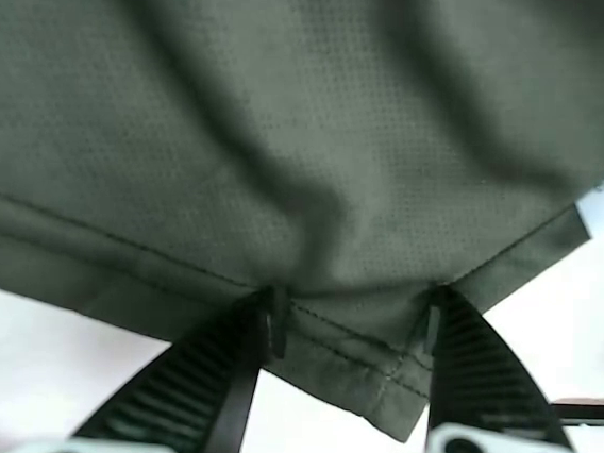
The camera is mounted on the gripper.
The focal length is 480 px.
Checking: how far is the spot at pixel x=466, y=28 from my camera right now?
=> 91mm
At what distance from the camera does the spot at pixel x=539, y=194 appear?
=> 118mm
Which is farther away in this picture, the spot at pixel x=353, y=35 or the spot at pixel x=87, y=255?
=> the spot at pixel x=87, y=255
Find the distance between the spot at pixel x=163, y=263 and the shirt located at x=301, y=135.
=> 46mm
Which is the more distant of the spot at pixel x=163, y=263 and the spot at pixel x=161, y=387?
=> the spot at pixel x=163, y=263
